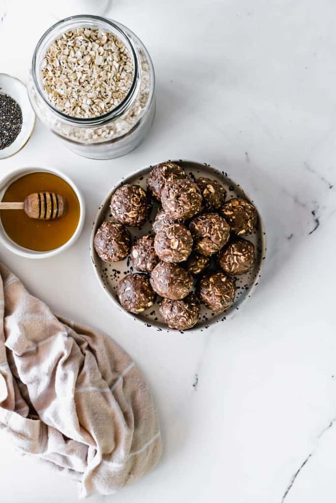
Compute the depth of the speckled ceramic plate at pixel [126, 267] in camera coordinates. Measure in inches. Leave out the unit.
27.9
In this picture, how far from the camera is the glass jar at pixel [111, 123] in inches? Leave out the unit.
25.6
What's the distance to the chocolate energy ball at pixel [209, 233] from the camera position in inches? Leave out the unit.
25.1
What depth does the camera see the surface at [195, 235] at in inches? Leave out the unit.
25.5
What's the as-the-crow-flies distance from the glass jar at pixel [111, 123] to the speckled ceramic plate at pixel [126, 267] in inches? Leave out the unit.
5.6
